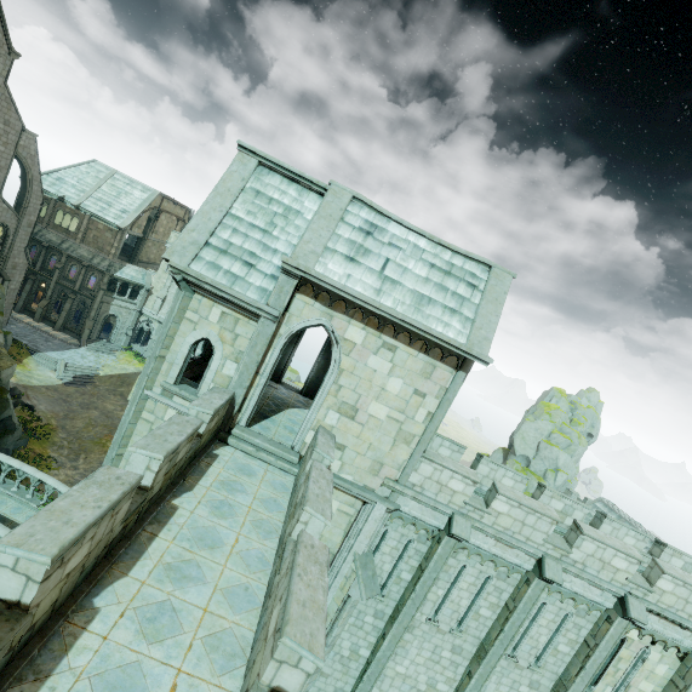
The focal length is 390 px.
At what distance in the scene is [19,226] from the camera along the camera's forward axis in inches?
1486

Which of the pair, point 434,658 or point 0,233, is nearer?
point 434,658

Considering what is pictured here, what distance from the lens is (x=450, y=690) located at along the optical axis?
14.0 m

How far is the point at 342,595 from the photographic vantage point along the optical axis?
1288 centimetres

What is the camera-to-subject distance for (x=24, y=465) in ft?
54.0

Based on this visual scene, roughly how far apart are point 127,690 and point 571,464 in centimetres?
5577

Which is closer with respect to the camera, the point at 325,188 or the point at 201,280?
the point at 201,280

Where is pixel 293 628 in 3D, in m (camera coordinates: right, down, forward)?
(-0.68, 3.63, 4.94)

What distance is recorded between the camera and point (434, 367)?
12.4 meters

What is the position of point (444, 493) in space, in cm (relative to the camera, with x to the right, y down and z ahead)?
(326, 492, 1297)

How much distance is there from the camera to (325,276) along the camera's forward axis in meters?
11.3

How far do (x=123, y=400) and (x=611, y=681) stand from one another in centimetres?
4305

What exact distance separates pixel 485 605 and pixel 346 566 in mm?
5301

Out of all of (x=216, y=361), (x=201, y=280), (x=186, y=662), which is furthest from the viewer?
(x=216, y=361)

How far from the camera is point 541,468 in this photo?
49974 millimetres

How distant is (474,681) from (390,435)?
932 centimetres

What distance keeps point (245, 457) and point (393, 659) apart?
946 centimetres

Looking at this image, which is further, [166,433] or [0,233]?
[0,233]

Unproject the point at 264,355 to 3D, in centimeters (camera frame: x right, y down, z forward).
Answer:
(-260, 30, 1230)

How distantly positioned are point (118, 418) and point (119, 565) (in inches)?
1413

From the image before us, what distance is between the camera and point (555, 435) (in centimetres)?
5063

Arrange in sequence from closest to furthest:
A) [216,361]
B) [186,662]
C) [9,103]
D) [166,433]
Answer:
[186,662]
[166,433]
[216,361]
[9,103]

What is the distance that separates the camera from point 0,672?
4.33 m
